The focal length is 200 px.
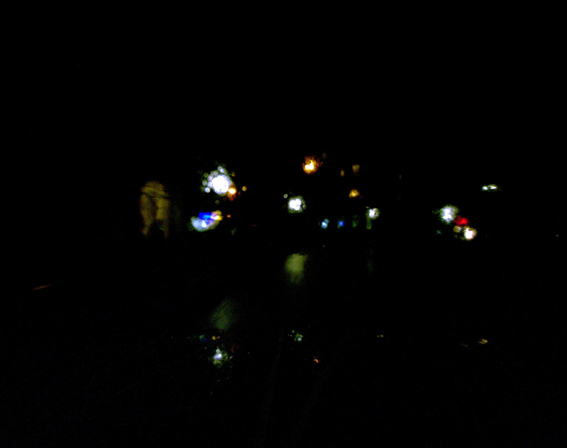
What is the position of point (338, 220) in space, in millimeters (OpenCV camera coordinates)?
(7893, -795, 29195)

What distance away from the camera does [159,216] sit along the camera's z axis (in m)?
12.0

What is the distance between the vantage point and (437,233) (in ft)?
119

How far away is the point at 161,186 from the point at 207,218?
16.8 metres

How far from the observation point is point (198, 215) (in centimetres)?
2368

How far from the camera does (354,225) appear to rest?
36713 millimetres

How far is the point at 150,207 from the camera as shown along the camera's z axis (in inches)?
562

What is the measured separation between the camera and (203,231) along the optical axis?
83.0 ft

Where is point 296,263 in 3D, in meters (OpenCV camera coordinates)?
(0.52, 1.65, 8.95)

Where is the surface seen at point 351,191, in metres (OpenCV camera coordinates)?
(10.22, -5.26, 30.43)

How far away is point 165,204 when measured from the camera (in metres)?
10.1

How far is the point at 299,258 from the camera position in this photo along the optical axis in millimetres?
10251

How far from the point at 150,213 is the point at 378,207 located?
30422 millimetres

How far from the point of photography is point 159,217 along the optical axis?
12.0 m
